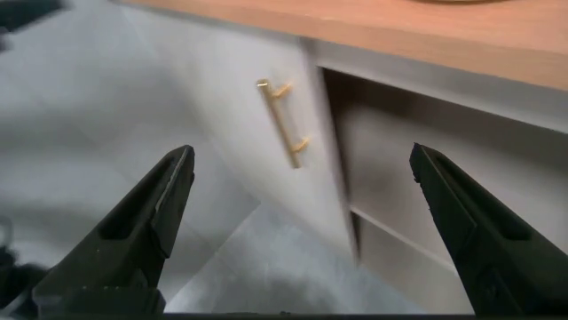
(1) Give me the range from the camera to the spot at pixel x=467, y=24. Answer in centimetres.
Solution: 15.8
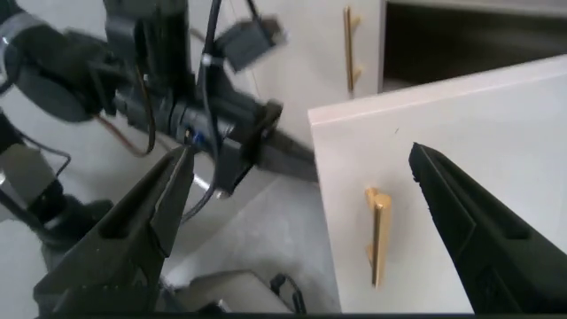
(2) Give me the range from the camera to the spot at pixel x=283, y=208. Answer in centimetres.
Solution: 104.4
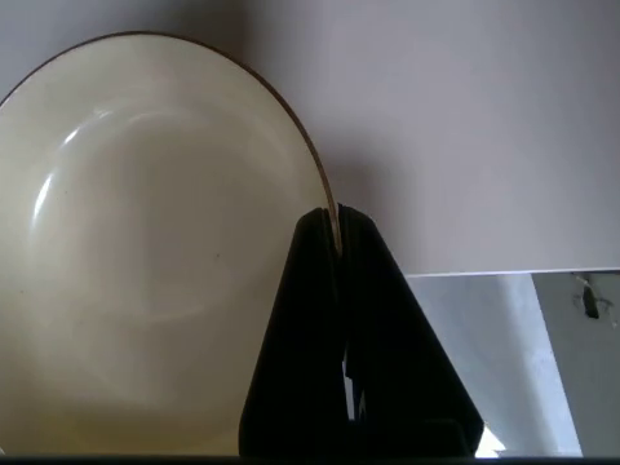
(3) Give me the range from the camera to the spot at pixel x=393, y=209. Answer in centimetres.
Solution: 17.7
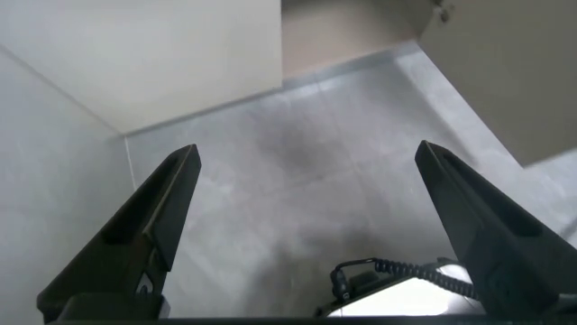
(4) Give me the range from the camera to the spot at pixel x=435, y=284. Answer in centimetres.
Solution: 44.3
